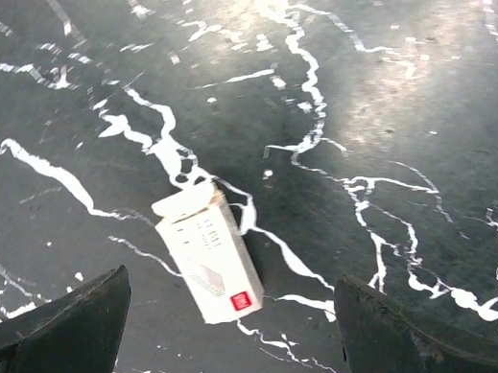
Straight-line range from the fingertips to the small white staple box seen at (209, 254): 19 mm.
